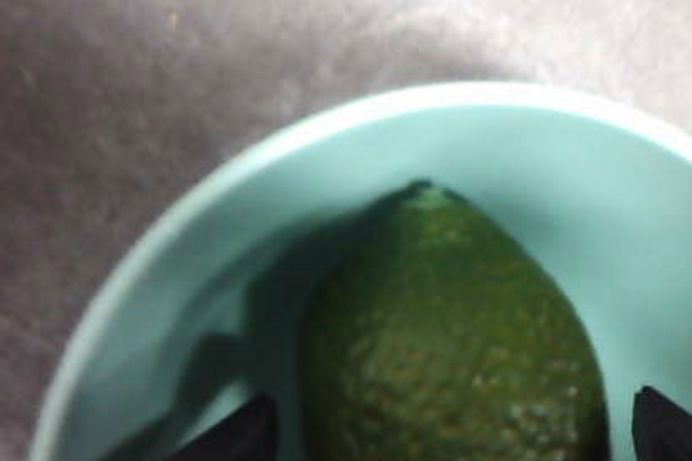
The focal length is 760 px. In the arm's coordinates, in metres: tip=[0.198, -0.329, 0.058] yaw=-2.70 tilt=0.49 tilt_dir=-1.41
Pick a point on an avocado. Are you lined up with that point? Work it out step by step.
Avocado: pixel (454, 406)
Where the gripper would land: (464, 413)
Gap right in the picture ≈ -0.005 m
Gap up in the picture ≈ 0.004 m
Picture right, in the arm's axes = (cos(yaw), sin(yaw)) = (cos(-2.70), sin(-2.70)) = (-0.904, -0.427)
Picture up, in the arm's axes = (-sin(yaw), cos(yaw)) = (0.427, -0.904)
Move = gap right · picture right + gap up · picture up = -0.005 · (-0.904, -0.427) + 0.004 · (0.427, -0.904) = (0.006, -0.001) m
Target = tip + move = (0.198, -0.329) + (0.006, -0.001) = (0.204, -0.330) m
Length of the move = √(0.006² + (-0.001)²) = 0.006 m
Lined up (within 0.02 m)? 0.006 < 0.02, so yes
